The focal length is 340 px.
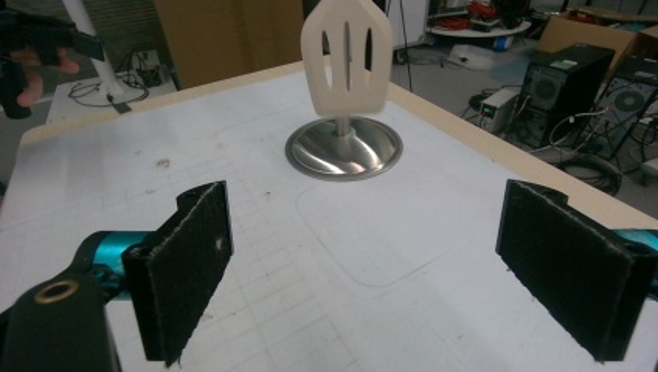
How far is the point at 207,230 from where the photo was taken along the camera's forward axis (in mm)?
83

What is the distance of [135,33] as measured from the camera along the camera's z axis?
6.965 ft

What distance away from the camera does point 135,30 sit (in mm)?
2113

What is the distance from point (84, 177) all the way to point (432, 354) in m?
0.43

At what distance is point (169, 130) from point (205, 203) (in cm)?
45.9

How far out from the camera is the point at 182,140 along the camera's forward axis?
46.4 centimetres

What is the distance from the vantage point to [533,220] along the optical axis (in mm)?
86

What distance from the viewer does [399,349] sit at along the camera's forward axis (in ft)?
0.75

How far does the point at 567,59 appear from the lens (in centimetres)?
141.0

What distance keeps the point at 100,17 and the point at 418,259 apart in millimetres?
2477

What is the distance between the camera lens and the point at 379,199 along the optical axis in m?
0.35

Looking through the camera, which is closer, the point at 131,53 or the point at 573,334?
the point at 573,334

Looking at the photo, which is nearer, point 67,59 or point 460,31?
point 67,59

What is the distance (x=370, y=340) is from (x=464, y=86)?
218.2 centimetres

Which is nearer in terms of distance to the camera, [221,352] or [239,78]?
[221,352]

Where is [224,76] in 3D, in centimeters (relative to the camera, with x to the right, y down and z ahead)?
(-57.9, -60.1, 186.3)

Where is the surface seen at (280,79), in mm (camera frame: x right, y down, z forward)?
(-89, -192, 613)

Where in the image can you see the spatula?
(346, 59)
